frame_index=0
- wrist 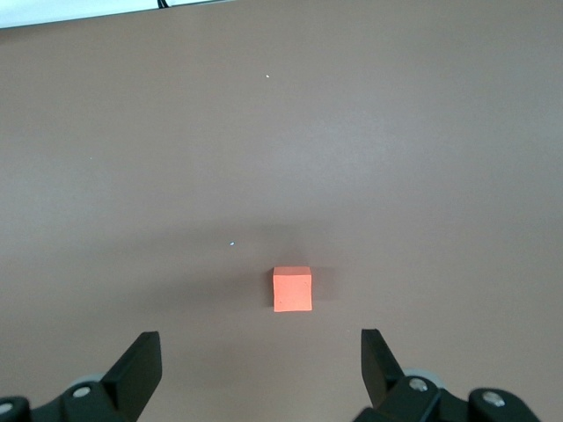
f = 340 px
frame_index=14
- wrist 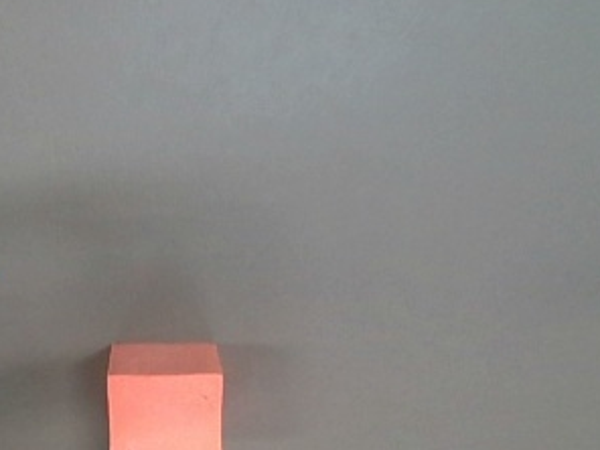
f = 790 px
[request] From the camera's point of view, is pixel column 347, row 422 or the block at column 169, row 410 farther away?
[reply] pixel column 347, row 422
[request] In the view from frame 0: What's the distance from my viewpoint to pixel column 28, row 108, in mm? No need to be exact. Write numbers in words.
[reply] five hundred ninety-three millimetres
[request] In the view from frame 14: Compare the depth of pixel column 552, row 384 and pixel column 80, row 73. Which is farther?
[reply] pixel column 552, row 384
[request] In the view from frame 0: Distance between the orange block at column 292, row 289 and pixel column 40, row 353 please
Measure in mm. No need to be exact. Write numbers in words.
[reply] four hundred ninety-six millimetres
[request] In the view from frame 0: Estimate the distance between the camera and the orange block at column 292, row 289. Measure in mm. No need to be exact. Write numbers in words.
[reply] five hundred forty-seven millimetres
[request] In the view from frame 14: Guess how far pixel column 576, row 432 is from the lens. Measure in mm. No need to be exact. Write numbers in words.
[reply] five hundred twenty-one millimetres
